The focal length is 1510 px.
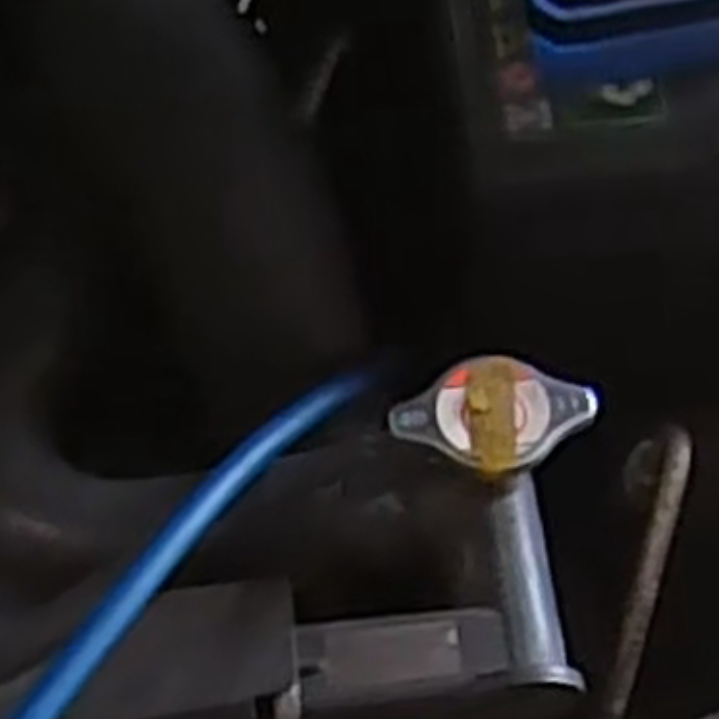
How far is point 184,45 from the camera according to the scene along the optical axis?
22.61 inches

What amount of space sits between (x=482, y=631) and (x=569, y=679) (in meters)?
0.033

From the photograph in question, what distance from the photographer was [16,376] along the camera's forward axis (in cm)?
58.4

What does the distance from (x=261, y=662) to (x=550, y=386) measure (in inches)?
5.15

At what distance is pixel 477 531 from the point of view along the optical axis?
20.54 inches

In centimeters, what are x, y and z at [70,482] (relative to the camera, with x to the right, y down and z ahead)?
(-10.5, 4.5, 55.4)

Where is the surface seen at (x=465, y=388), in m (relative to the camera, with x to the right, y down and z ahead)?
(0.035, 0.010, 0.498)

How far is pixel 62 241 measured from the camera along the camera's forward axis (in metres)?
0.585

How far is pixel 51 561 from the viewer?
0.546 m

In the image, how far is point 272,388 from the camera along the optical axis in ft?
1.946

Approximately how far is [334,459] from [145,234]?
12.7cm

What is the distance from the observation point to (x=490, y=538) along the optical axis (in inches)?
20.30

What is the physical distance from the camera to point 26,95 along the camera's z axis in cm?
57.4

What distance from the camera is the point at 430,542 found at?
525 millimetres

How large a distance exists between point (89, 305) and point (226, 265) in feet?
0.179

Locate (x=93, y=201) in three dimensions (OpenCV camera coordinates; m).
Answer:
(-0.100, -0.059, 0.584)

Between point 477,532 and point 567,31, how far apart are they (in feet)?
0.572

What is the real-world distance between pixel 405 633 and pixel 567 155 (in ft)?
0.596
